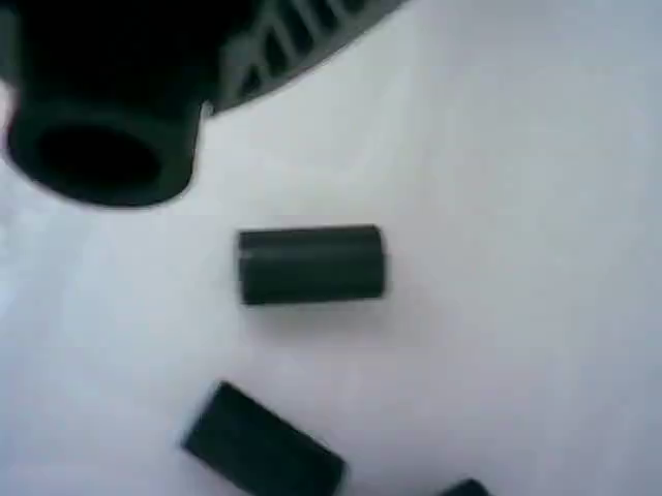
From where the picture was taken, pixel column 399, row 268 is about 26.1 centimeters away.
